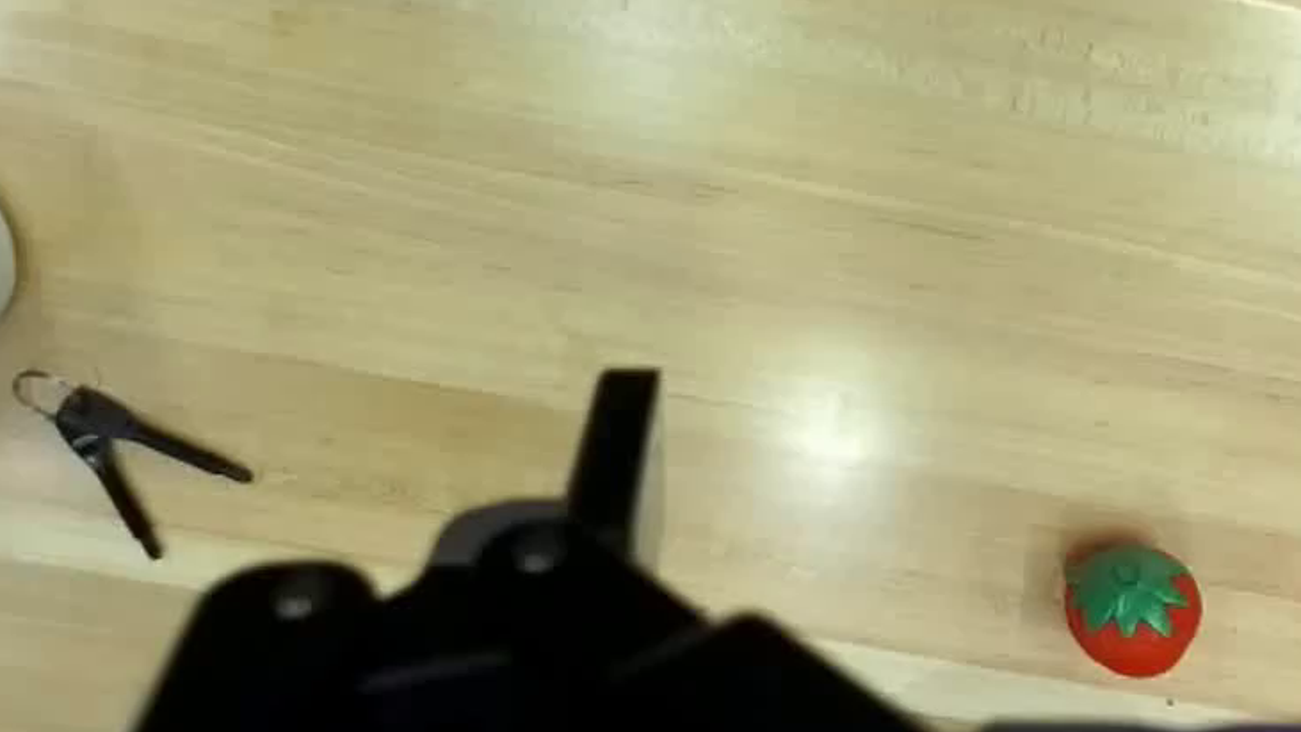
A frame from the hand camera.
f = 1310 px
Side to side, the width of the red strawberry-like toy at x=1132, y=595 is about 1.7 inches.
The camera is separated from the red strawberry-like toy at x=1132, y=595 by 16.9 inches.
